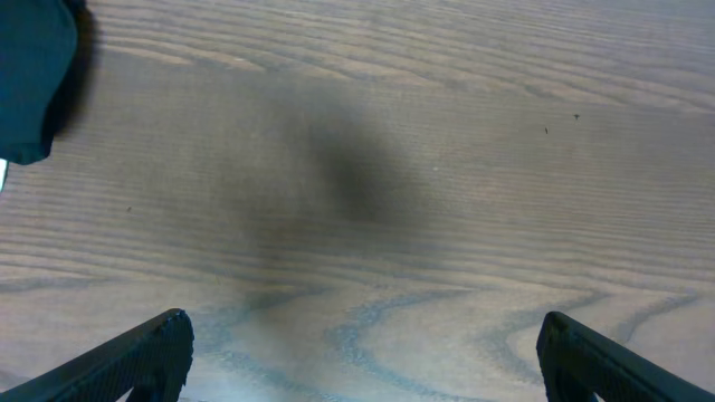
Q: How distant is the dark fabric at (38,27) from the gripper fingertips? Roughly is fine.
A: 13 inches.
